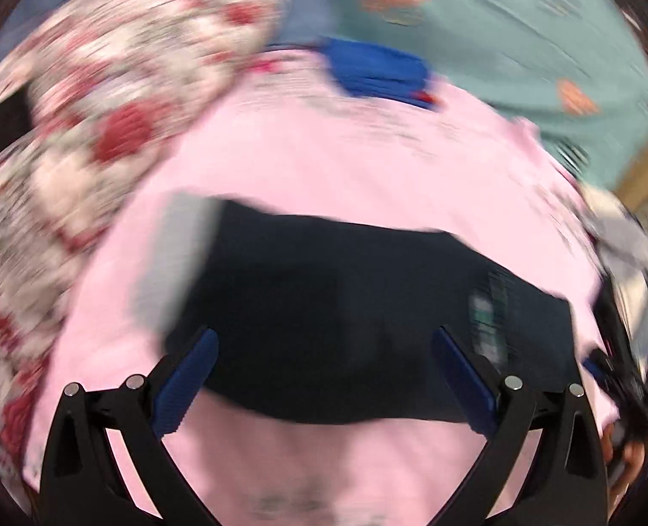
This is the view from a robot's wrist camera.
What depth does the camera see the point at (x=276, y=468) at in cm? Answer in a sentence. The camera is separated from the point at (x=276, y=468) by 12.1 cm.
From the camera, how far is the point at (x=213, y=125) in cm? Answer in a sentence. The camera's distance to the point at (x=213, y=125) comes out to 26.7 cm.
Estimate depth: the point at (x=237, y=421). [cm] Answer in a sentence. Looking through the camera, the point at (x=237, y=421) is about 13.3 cm away.
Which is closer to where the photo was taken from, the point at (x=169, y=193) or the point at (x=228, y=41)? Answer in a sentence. Of the point at (x=228, y=41) and the point at (x=169, y=193), the one nearer the lens is the point at (x=169, y=193).
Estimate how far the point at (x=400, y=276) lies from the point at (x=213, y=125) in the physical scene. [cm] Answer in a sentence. The real-world distance between the point at (x=213, y=125) and the point at (x=400, y=276) is approximately 26.9 cm.
